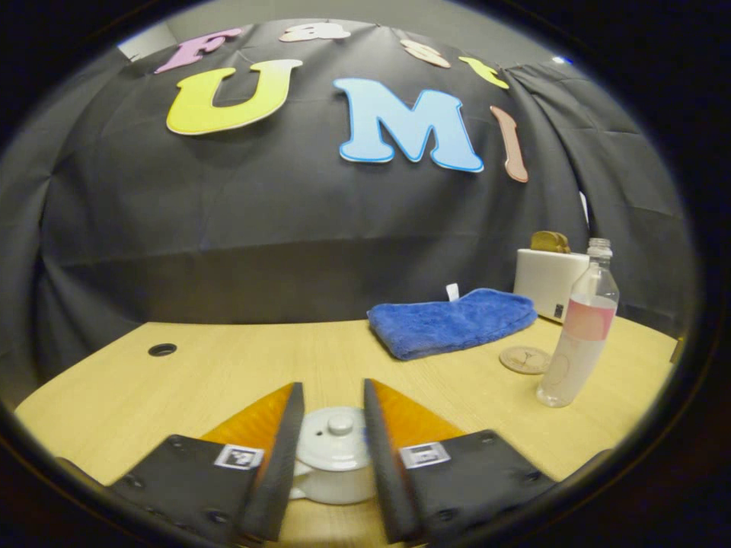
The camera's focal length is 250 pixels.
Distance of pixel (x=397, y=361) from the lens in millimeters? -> 352
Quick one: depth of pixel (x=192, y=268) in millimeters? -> 421
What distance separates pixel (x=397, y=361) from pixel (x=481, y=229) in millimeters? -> 429
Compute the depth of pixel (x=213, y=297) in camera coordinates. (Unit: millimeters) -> 454
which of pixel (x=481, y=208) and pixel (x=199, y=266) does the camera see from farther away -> pixel (x=481, y=208)
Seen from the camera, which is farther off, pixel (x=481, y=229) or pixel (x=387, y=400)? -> pixel (x=481, y=229)
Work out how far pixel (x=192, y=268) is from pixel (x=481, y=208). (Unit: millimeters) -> 703
